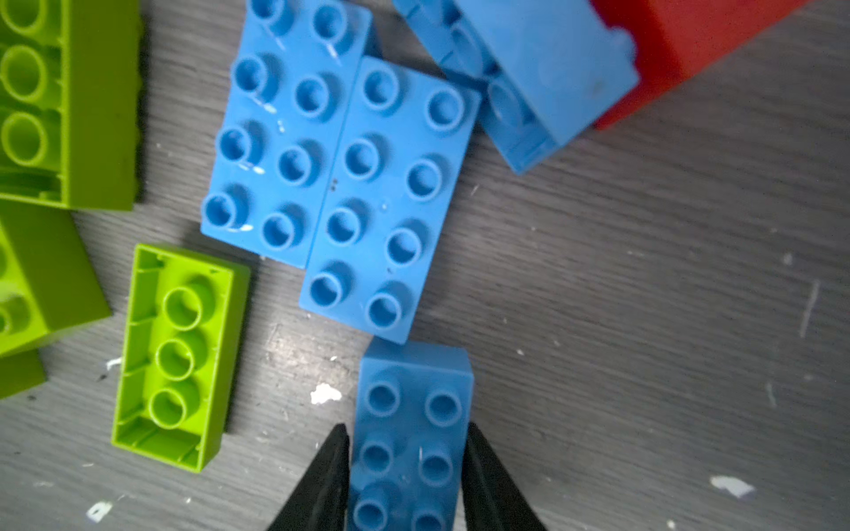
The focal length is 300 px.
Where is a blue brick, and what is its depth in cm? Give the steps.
Position in the image: (414, 394)
Edges: (354, 433), (465, 443)
Size in the image = √((465 - 354)² + (443 - 433)²) = 111 px
Real size ≈ 3.0 cm
Depth = focal length × real size / size in the image = 300 × 3.0 / 111 = 8.1 cm
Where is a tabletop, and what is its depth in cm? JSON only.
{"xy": [643, 298], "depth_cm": 9.2}
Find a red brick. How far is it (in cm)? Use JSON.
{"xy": [689, 41], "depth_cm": 5.8}
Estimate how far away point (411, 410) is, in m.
0.08
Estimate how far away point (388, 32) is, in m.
0.09
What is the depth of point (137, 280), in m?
0.09
